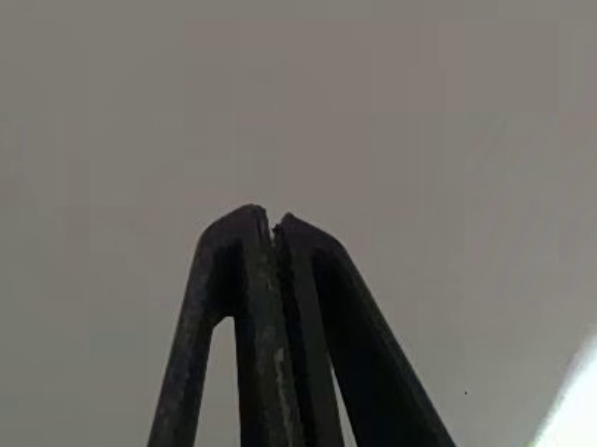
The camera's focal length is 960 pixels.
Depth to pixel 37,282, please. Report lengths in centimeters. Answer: 44.2
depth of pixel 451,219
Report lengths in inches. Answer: 19.6
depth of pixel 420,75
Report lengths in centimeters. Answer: 43.3
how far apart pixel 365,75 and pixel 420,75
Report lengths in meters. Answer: 0.026
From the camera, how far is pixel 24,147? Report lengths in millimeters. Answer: 392
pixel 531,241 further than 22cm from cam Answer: yes
